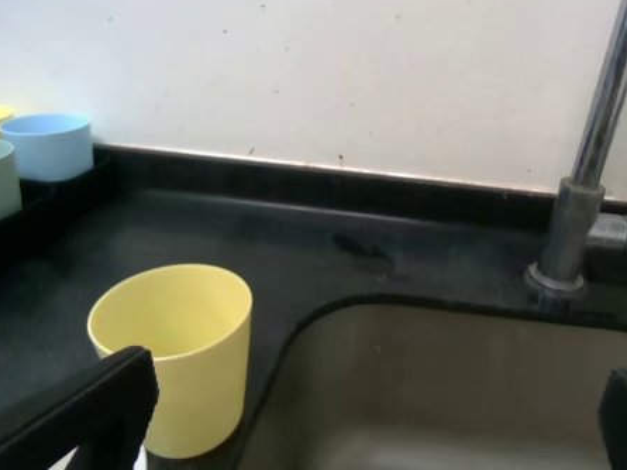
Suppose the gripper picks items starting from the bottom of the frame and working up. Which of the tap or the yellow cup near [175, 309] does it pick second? The tap
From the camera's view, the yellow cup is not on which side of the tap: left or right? Right
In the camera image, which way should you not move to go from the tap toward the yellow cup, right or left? Right
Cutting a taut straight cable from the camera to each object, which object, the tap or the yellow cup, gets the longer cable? The tap
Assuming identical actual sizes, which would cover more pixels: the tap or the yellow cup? The yellow cup
